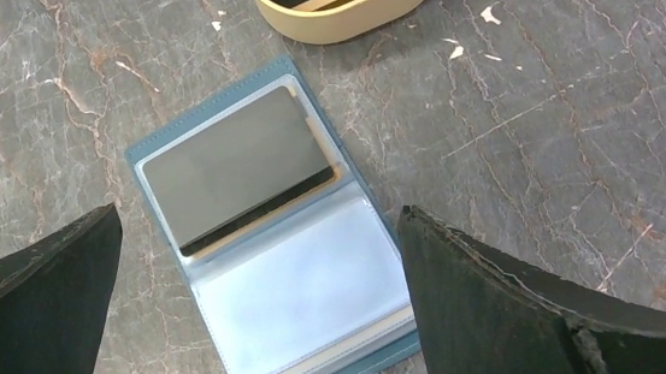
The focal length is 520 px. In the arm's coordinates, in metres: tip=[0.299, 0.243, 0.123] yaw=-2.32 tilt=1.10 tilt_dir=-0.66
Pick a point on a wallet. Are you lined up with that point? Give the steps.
Wallet: pixel (278, 235)
Spot straight below the gripper: (296, 237)
Gap right in the picture ≈ -0.009 m
Gap up in the picture ≈ 0.001 m
Picture right, in the arm's axes = (cos(yaw), sin(yaw)) = (cos(-2.32), sin(-2.32)) = (-0.681, -0.732)
Picture up, in the arm's axes = (-sin(yaw), cos(yaw)) = (0.732, -0.681)
Move = gap right × picture right + gap up × picture up = -0.009 × (-0.681, -0.732) + 0.001 × (0.732, -0.681) = (0.007, 0.006) m
New position = tip + move = (0.299, 0.243) + (0.007, 0.006) = (0.306, 0.249) m
Distance to move = √(0.007² + 0.006²) = 0.009 m
Lined up (within 0.02 m)? 0.009 < 0.02, so yes
